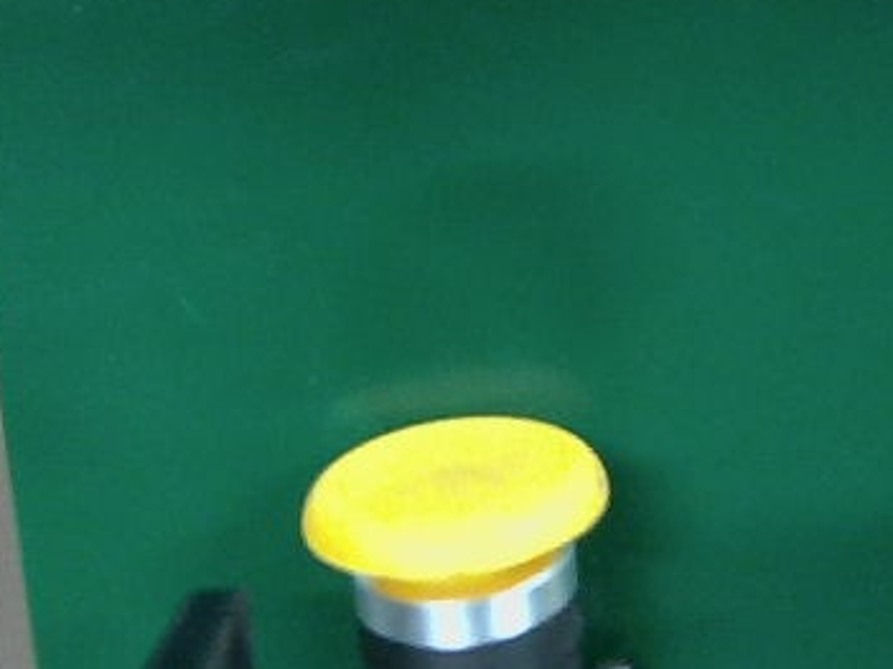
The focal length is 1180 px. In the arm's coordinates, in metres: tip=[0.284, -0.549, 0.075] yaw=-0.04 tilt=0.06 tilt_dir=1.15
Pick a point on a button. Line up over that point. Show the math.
Button: at (456, 499)
Where the gripper would land: (603, 608)
Offset right in the image ≈ -0.020 m
Offset up in the image ≈ 0.021 m
Image right, in the arm's axes = (cos(yaw), sin(yaw)) = (cos(-0.04), sin(-0.04)) = (0.999, -0.040)
Image up, in the arm's axes = (-sin(yaw), cos(yaw)) = (0.040, 0.999)
Move = offset right * image right + offset up * image up = -0.020 * (0.999, -0.040) + 0.021 * (0.040, 0.999) = (-0.019, 0.022) m
Target = tip + move = (0.284, -0.549) + (-0.019, 0.022) = (0.265, -0.527) m
Distance to move = sqrt((-0.019)^2 + 0.022^2) = 0.029 m
Lined up to begin with (within 0.02 m)? 0.029 >= 0.02, so no
